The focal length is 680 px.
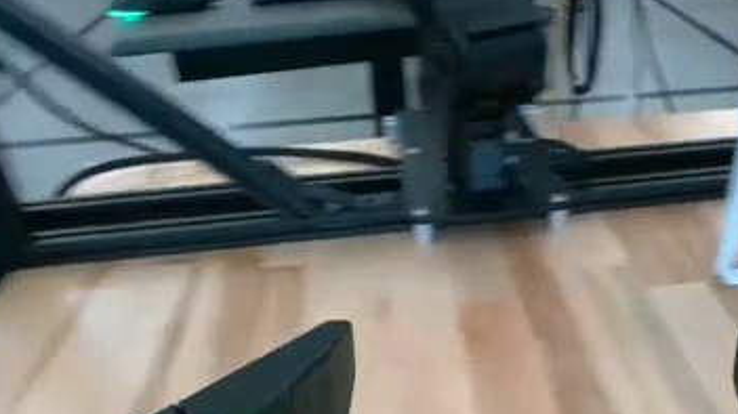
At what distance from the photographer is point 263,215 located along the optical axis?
1.779 ft

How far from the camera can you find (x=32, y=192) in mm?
598

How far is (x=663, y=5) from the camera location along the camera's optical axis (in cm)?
368.3

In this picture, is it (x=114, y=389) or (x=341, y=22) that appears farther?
(x=341, y=22)

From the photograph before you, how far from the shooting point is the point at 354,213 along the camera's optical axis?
53.2cm

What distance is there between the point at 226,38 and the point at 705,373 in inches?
25.50

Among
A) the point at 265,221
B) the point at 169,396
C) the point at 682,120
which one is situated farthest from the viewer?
the point at 682,120

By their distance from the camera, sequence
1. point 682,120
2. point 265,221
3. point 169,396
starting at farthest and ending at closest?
point 682,120 > point 265,221 > point 169,396

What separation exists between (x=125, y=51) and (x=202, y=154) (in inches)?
14.52

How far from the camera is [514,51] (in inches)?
18.09

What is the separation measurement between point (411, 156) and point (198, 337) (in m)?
0.232

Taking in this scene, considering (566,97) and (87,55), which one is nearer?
(87,55)

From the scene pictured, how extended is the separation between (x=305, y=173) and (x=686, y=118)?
0.379 metres

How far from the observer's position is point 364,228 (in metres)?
0.534

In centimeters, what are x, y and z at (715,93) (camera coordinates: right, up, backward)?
(141.2, 46.9, -261.9)

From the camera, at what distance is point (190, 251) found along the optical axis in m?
0.541

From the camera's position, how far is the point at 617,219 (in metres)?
0.517

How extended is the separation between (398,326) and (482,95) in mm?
173

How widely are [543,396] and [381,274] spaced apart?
0.524ft

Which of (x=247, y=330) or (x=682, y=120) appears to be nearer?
(x=247, y=330)

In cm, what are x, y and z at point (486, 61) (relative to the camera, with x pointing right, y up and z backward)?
(8.0, 9.7, -45.6)

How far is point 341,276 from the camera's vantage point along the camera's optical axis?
1.620 feet

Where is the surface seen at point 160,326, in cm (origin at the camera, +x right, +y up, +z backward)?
(-13.1, -7.8, -46.7)
